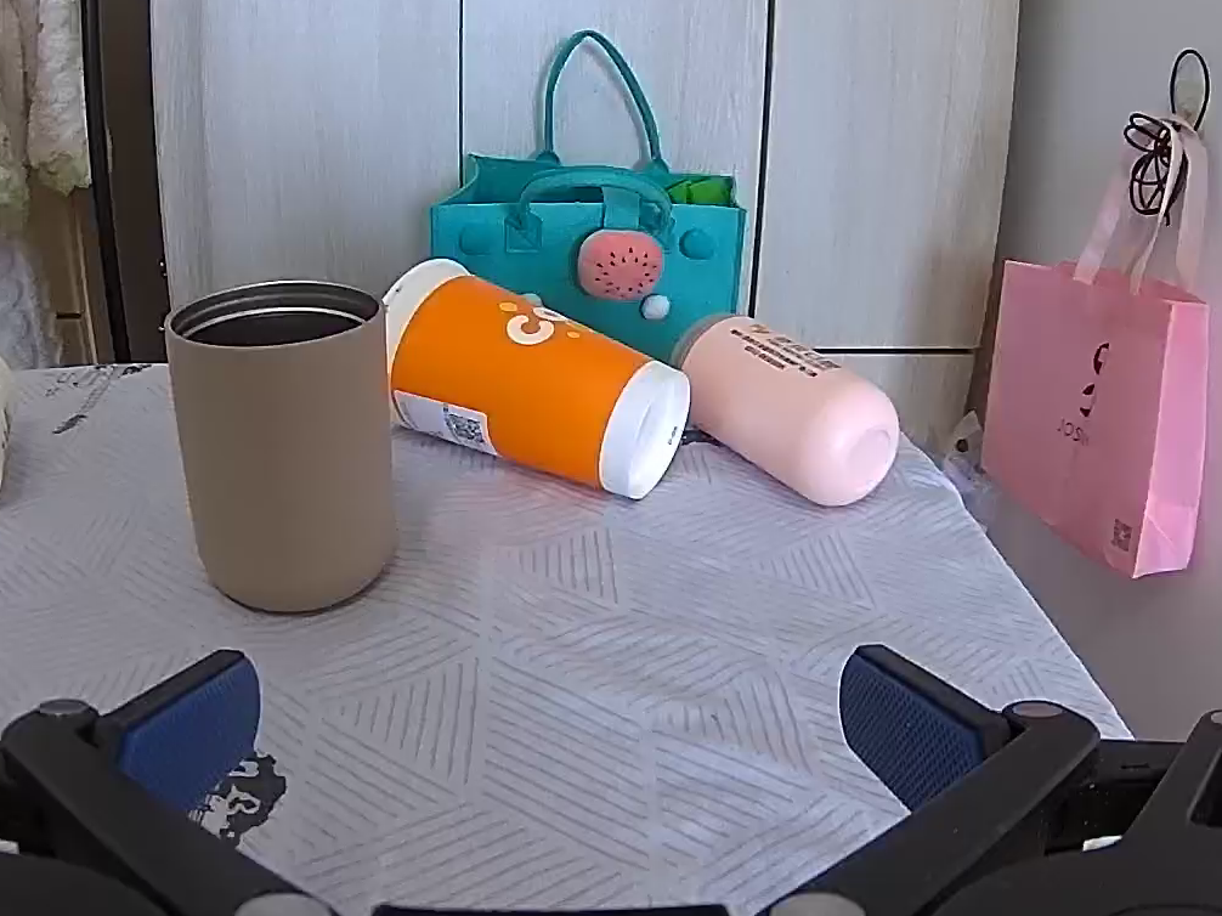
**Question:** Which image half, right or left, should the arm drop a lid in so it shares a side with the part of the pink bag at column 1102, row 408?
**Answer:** Right

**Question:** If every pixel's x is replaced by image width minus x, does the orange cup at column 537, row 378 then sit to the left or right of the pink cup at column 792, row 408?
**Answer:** Right

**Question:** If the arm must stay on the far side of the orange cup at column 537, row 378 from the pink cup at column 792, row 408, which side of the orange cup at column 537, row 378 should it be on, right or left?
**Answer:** Left

